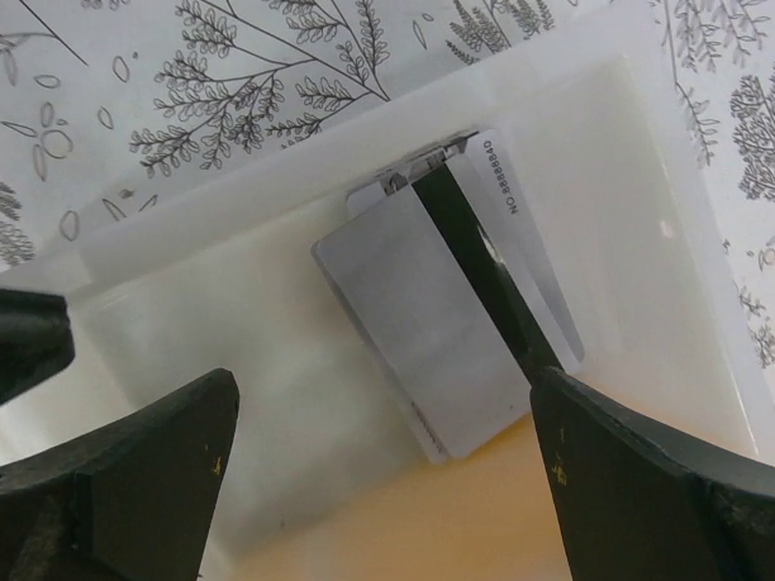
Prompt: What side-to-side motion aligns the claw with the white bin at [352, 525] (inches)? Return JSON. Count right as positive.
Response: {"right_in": -0.4}

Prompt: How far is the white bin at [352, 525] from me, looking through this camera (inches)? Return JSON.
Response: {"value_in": 7.3}

